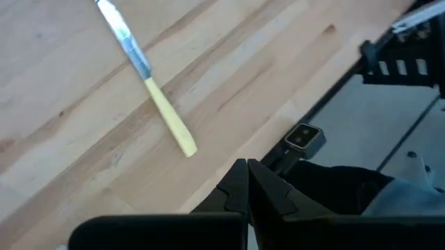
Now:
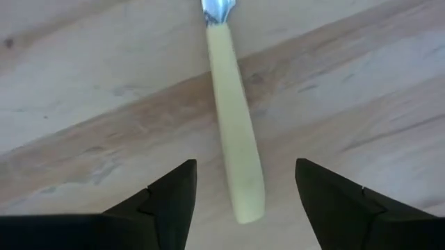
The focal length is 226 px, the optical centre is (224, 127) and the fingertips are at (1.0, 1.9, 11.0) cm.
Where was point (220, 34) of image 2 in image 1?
[150, 82]
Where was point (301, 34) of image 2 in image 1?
[181, 71]
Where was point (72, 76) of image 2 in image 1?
[92, 118]
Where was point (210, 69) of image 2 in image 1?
[150, 95]
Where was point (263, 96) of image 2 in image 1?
[176, 99]
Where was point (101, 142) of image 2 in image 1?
[113, 144]
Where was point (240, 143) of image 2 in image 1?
[173, 120]
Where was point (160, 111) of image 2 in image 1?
[135, 120]
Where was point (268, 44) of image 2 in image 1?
[169, 78]
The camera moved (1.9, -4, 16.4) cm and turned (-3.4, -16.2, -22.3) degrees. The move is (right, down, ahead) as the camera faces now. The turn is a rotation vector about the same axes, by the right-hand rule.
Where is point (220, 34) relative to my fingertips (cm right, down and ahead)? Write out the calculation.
Same point in image 1: (150, 82)
Lens distortion: small
Corrected for the turn = (150, 82) rotated by (3.4, 16.2, 22.3) degrees = (239, 58)
Shift in y = 58 - 34 = 24 px
Pixels from centre = 58 - 127 = -69 px
Depth = (focal length * move down - pixels from centre * move ahead) / shift = (226 * (-4) - (-69) * 16.4) / 24 = (-904 - (-1131.6)) / 24 = 227.6 / 24 = 9.5 cm
Right of the camera = (x - centre x) * depth / focal length = (220 - 224) * 9.5 / 226 = -0.2 cm
Down from the camera = (y - centre y) * depth / focal length = (34 - 127) * 9.5 / 226 = -3.9 cm
Offset = (right, down, depth) - fingertips = (-0.2, -3.9, 9.5) - (1.0, 1.9, 11.0) = (-1.2, -5.8, -1.5) cm
Between the fingers? no
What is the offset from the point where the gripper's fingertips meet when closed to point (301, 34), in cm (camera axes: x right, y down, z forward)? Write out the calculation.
Same point in image 1: (181, 71)
Lens distortion: small
Corrected for the turn = (181, 71) rotated by (3.4, 16.2, 22.3) degrees = (271, 57)
Shift in x = 271 - 301 = -30 px
Pixels from centre = 271 - 224 = 47 px
Depth = (focal length * move right - pixels from centre * move ahead) / shift = (226 * 1.9 - 47 * 16.4) / (-30) = (429.4 - 770.8) / (-30) = -341.4 / (-30) = 11.4 cm
Right of the camera = (x - centre x) * depth / focal length = (301 - 224) * 11.4 / 226 = 3.9 cm
Down from the camera = (y - centre y) * depth / focal length = (34 - 127) * 11.4 / 226 = -4.7 cm
Offset = (right, down, depth) - fingertips = (3.9, -4.7, 11.4) - (1.0, 1.9, 11.0) = (2.9, -6.6, 0.4) cm
Between the fingers? no
